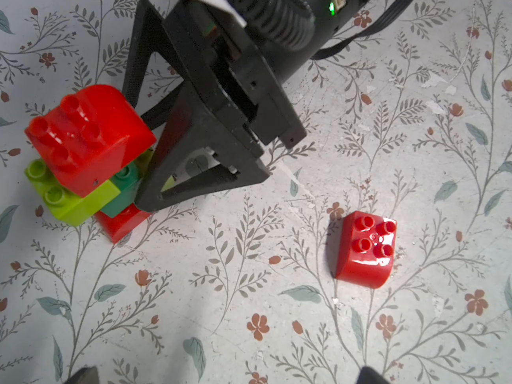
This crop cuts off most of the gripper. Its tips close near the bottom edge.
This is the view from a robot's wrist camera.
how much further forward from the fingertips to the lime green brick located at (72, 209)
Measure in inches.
That'd be 3 inches.
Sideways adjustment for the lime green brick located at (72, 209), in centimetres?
8 centimetres left, roughly.
